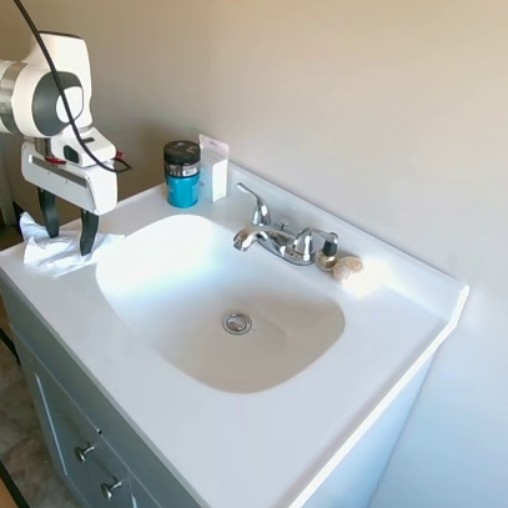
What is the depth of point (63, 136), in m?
0.72
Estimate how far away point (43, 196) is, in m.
0.84
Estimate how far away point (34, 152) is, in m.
0.80
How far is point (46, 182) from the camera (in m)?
0.81
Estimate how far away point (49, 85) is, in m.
0.62
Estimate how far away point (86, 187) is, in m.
0.74
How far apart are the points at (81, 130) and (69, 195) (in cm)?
10.9
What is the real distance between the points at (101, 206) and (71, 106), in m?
0.16
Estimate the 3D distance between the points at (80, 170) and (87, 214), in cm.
8.3
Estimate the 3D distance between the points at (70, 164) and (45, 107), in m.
0.13
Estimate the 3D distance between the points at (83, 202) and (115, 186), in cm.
5.8
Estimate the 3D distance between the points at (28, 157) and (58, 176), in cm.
7.8
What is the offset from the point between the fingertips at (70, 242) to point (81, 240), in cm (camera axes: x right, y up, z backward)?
3.1, 0.6, 4.3
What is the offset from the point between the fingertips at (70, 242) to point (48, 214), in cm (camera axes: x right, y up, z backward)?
-3.7, 5.0, 0.6
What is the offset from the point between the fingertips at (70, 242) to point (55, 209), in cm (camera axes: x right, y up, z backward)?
-2.6, 5.8, 0.0
